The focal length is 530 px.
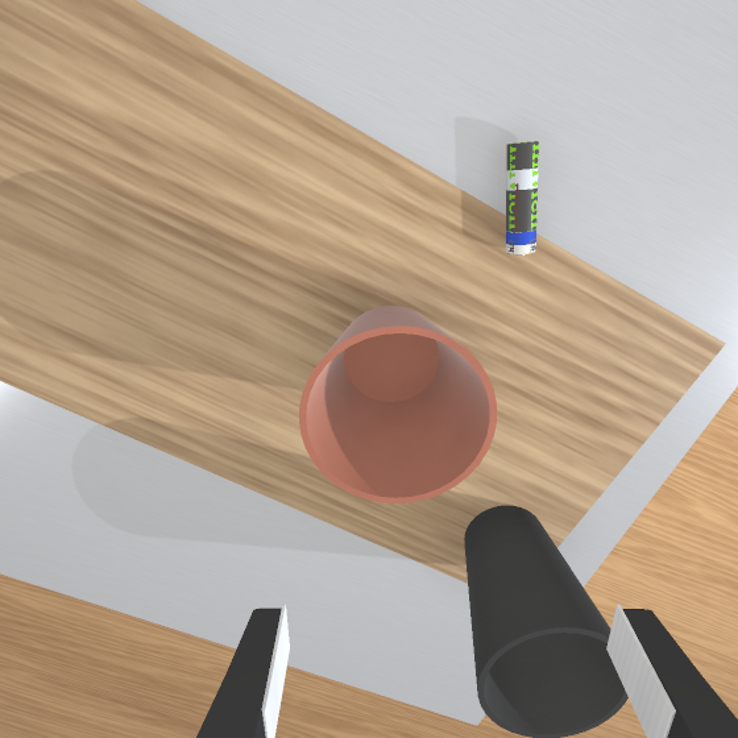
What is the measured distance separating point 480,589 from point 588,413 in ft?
0.377

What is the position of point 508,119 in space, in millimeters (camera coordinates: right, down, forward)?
(65, -116, 248)

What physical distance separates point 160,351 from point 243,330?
4.8 cm

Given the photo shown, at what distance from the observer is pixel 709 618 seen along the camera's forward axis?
1.411 meters

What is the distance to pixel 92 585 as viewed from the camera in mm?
351

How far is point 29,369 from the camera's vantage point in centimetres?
29.3

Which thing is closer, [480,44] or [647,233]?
[480,44]

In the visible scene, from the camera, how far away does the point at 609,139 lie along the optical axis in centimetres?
25.1

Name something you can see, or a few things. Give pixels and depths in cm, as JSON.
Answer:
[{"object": "battery", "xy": [521, 197], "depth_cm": 24.6}, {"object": "cup", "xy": [397, 409], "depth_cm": 28.9}]

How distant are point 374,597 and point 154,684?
149.9 cm

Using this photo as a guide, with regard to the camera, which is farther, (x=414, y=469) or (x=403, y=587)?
(x=403, y=587)

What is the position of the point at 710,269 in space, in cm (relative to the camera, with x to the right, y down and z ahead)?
(17.6, -5.1, 27.3)

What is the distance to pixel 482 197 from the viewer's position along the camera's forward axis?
0.854ft

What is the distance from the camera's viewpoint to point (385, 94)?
0.800 ft

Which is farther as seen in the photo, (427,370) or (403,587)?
(403,587)

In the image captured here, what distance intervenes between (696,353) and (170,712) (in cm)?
177.9

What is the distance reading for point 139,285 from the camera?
10.85 inches

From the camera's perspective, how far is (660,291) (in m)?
0.278
